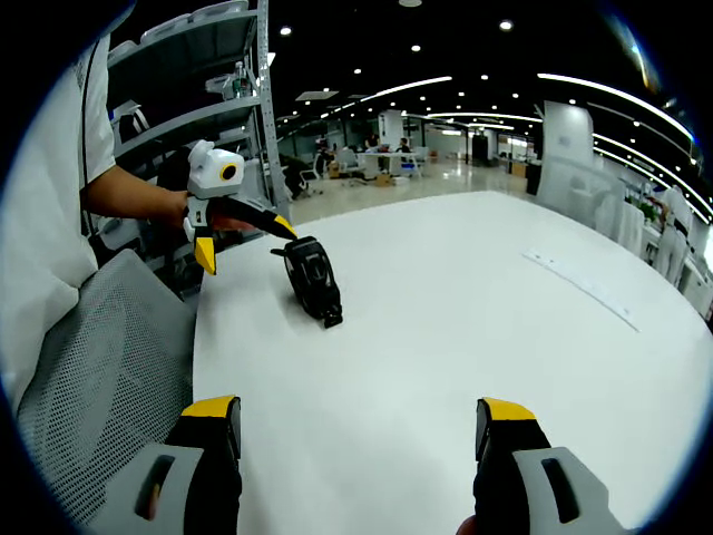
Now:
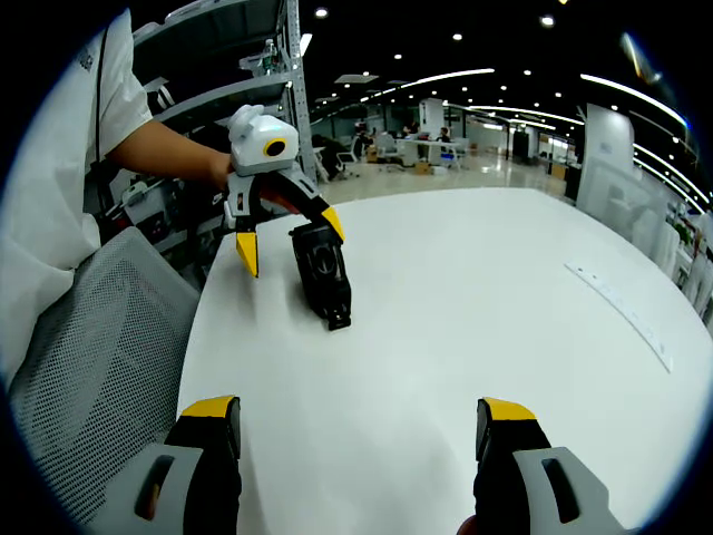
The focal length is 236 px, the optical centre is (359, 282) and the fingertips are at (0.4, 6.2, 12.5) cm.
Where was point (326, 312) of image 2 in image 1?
[321, 313]
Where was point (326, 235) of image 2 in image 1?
[316, 247]
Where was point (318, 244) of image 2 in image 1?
[309, 255]
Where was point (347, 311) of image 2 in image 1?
[339, 310]
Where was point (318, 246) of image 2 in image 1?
[310, 256]
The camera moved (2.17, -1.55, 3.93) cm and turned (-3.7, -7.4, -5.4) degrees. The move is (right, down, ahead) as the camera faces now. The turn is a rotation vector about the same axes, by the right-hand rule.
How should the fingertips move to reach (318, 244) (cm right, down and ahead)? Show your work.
Match in image 1: (309, 255)
Lens distortion: small
Corrected for the turn = (309, 255) rotated by (3.7, 7.4, 5.4) degrees = (343, 237)
Disparity in x = 343 - 318 = 25 px
Pixels from centre = 343 - 359 = -16 px
Depth = (focal length * move right - pixels from centre * move ahead) / disparity = (236 * 2.17 - (-16) * 3.93) / 25 = (512.12 - (-62.88)) / 25 = 575 / 25 = 23.0 cm
Right of the camera = (x - centre x) * depth / focal length = (318 - 359) * 23.0 / 236 = -4.0 cm
Down from the camera = (y - centre y) * depth / focal length = (244 - 282) * 23.0 / 236 = -3.7 cm
From the fingertips = (right, down, depth) - fingertips = (-4.0, -3.7, 23.0) - (0.4, 6.2, 12.5) = (-4.4, -9.9, 10.5) cm
Is that point where the fingertips would close? no
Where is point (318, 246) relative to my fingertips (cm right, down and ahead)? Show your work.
Match in image 1: (310, 256)
Lens distortion: small
Corrected for the turn = (310, 256) rotated by (3.7, 7.4, 5.4) degrees = (344, 238)
Disparity in x = 344 - 318 = 26 px
Pixels from centre = 344 - 359 = -15 px
Depth = (focal length * move right - pixels from centre * move ahead) / disparity = (236 * 2.17 - (-15) * 3.93) / 26 = (512.12 - (-58.95)) / 26 = 571.07 / 26 = 22.0 cm
Right of the camera: about -4.0 cm
Down from the camera: about -3.4 cm
From the fingertips = (right, down, depth) - fingertips = (-4.0, -3.4, 22.0) - (0.4, 6.2, 12.5) = (-4.4, -9.6, 9.5) cm
Is that point where the fingertips would close? no
